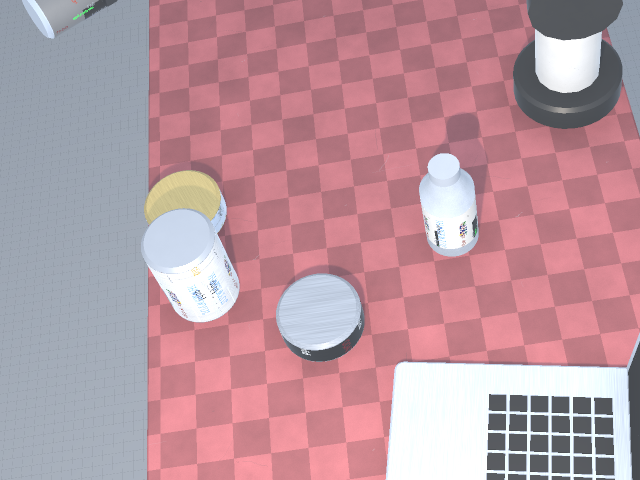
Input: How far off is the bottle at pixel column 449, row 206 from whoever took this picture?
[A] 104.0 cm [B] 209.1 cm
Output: [A]
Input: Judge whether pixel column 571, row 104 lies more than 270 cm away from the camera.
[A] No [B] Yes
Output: [A]
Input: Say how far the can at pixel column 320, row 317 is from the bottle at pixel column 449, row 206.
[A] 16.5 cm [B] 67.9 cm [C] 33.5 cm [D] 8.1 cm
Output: [A]
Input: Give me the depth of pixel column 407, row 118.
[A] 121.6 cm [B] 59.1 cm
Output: [A]
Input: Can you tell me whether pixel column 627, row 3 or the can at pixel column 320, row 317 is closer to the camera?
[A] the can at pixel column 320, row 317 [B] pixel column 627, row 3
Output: [A]
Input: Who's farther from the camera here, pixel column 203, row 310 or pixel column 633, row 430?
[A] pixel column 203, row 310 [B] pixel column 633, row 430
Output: [A]
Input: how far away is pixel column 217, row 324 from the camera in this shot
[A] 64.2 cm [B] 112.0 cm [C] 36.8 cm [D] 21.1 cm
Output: [B]
